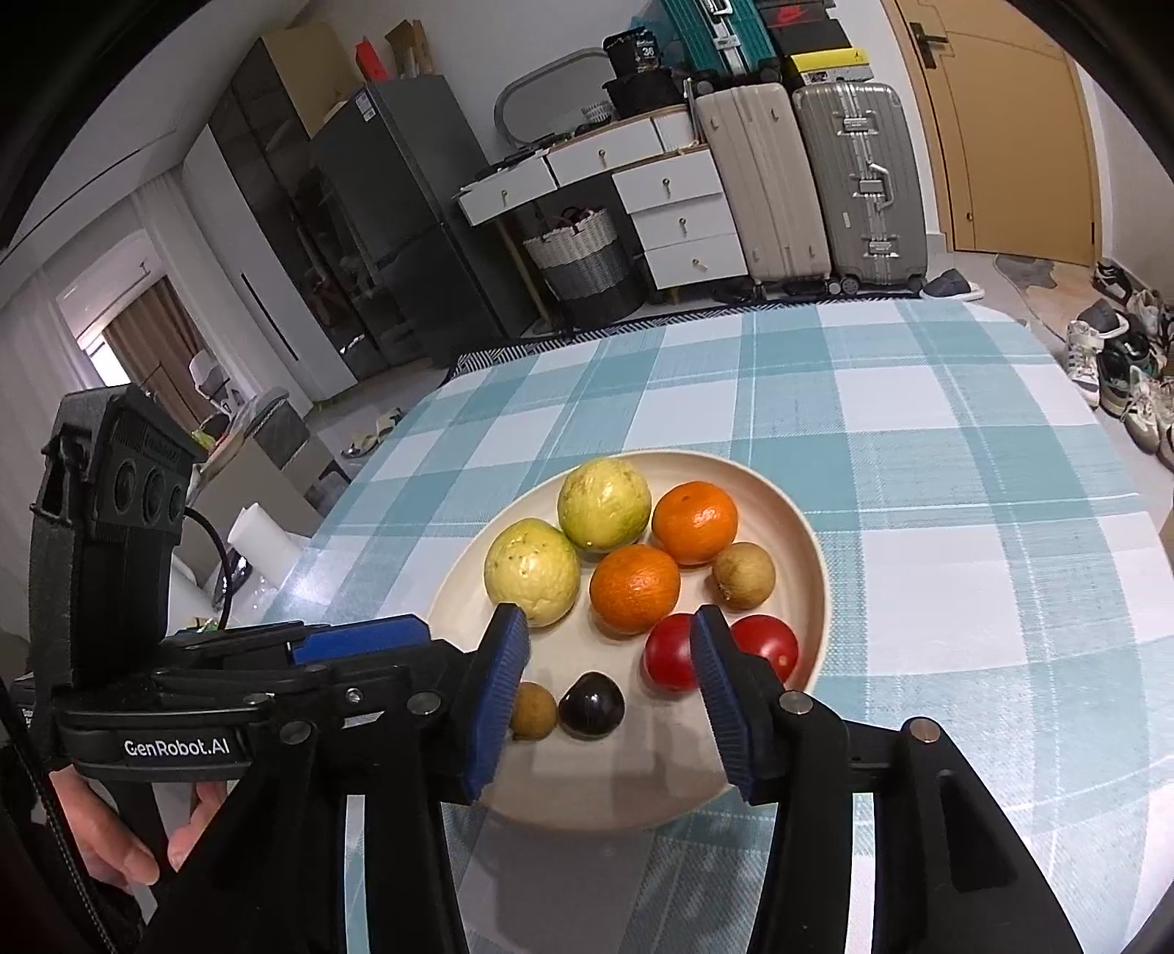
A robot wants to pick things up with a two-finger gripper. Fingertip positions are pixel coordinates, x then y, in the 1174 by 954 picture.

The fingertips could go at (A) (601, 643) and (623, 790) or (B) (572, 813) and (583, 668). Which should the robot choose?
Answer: A

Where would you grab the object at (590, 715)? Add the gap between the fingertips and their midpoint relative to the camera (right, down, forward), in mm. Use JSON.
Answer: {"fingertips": [[602, 646], [605, 790]], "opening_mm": 67, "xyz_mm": [-2, 86, 176]}

